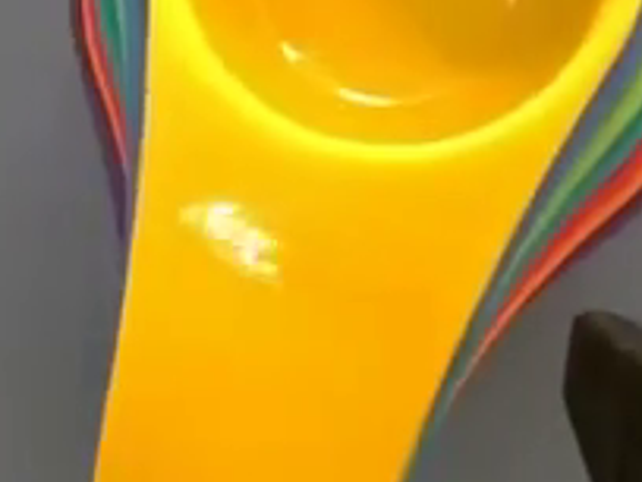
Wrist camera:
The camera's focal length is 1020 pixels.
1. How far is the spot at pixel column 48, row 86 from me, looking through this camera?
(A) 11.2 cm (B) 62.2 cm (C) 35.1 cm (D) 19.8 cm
D
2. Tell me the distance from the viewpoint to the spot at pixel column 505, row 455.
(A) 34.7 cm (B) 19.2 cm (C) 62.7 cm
B
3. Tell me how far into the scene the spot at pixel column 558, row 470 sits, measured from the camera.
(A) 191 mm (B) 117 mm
A
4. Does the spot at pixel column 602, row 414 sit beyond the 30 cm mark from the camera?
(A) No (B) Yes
A
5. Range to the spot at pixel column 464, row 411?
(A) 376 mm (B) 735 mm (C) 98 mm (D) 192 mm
D
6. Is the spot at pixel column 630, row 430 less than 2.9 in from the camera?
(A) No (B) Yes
A
